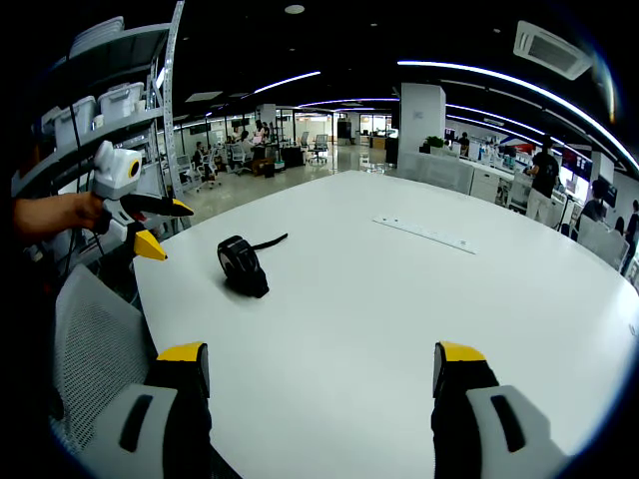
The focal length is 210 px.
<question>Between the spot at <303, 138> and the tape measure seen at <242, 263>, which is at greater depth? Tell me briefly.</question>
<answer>The spot at <303, 138>.</answer>
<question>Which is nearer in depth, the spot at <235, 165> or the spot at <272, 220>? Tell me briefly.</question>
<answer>That's the spot at <272, 220>.</answer>
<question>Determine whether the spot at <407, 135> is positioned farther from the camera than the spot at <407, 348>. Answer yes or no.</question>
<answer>yes</answer>
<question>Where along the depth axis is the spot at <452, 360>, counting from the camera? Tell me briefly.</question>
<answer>7.7 cm or so.</answer>
